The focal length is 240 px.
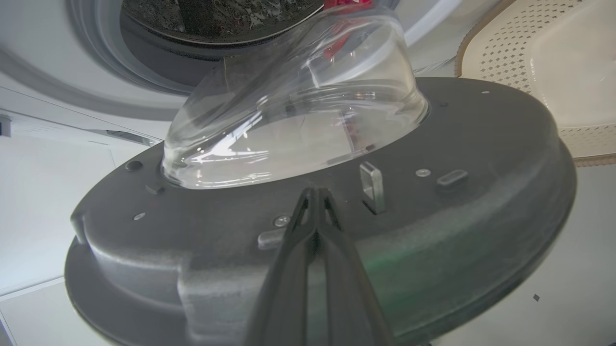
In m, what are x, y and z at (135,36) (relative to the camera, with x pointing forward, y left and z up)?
(0.223, 0.168, 0.152)

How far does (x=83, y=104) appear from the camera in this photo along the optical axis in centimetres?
25.8

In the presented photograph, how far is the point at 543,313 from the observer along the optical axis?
1.421 feet

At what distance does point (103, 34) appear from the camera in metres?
0.19

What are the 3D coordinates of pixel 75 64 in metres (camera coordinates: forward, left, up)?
(0.206, 0.213, 0.118)

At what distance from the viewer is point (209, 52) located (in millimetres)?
311

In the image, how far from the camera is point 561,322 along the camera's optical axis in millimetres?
416

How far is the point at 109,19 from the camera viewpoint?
0.17 metres

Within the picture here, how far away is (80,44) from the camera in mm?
187

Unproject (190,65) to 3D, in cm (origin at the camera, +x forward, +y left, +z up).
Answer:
(29.6, 14.8, 16.2)

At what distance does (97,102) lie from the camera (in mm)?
265

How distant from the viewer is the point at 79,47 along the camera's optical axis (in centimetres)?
19.0
